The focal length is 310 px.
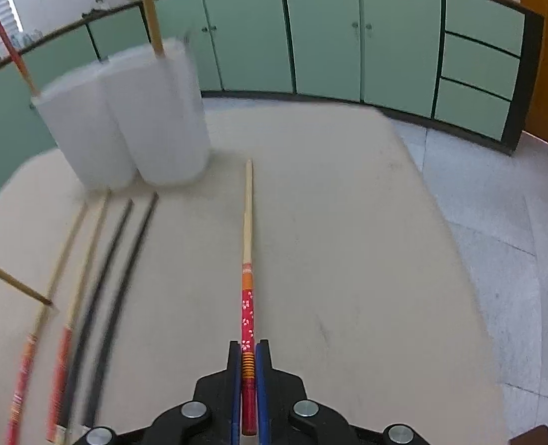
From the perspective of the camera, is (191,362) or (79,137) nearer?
(191,362)

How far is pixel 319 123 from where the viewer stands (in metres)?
0.33

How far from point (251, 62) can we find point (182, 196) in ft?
5.19

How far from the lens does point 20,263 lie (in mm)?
222

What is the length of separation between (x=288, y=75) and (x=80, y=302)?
162.3 centimetres

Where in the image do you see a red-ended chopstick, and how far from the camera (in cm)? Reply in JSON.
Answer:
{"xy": [248, 281], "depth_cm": 16.2}

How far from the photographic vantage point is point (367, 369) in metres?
0.14

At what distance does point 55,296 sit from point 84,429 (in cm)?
11.4

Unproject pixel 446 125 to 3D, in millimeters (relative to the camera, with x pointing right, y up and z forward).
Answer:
(860, 513, 1308)

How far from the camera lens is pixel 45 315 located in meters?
0.18

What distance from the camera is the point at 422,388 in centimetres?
12.7

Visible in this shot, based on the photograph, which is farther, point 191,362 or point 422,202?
point 422,202

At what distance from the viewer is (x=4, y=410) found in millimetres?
118

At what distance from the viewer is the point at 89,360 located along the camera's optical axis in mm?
150

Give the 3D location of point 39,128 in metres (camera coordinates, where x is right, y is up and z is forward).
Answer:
(-1.127, 0.523, 1.145)

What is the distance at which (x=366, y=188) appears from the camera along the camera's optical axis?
243 millimetres

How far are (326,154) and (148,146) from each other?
160mm

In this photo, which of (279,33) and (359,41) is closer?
(359,41)
